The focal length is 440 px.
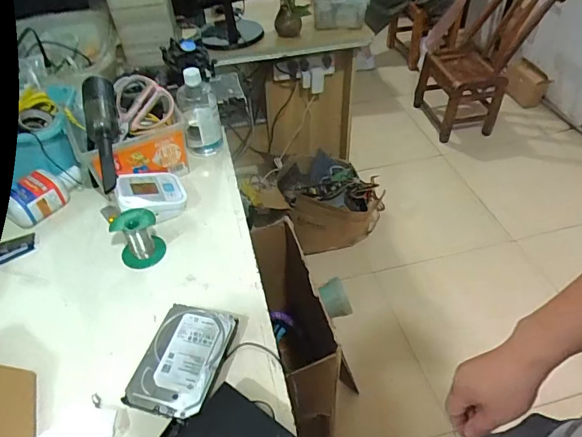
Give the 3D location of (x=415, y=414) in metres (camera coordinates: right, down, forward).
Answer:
(0.367, 0.574, 1.287)

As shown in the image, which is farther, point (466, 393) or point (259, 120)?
point (259, 120)

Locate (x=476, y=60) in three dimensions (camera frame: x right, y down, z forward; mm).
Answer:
(881, -750, 2075)

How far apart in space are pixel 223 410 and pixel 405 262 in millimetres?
1311

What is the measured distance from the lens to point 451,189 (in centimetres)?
200.7

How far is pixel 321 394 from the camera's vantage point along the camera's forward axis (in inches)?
34.04

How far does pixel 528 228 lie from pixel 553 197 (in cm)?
24.7

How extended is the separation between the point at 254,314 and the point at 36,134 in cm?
44.7

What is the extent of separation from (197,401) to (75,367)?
0.18 meters

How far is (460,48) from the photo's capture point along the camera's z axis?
2.11 m

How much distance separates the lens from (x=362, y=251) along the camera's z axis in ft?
5.63

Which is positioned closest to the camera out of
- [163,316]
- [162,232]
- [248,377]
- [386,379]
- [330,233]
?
[248,377]

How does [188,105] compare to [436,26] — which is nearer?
[188,105]

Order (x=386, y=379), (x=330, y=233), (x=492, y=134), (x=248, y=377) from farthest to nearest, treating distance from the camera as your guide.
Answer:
(x=492, y=134) > (x=330, y=233) > (x=386, y=379) > (x=248, y=377)

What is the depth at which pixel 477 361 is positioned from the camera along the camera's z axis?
0.48 m

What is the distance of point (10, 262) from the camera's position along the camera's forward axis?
2.205 feet

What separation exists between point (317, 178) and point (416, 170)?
0.72 m

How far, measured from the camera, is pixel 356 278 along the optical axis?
1.62 meters

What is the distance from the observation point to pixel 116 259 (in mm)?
685

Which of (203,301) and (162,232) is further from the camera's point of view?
(162,232)

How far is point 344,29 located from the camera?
1301 mm

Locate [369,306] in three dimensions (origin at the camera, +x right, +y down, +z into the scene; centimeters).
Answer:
(27.8, 31.4, 155.9)

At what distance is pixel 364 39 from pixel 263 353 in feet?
3.74
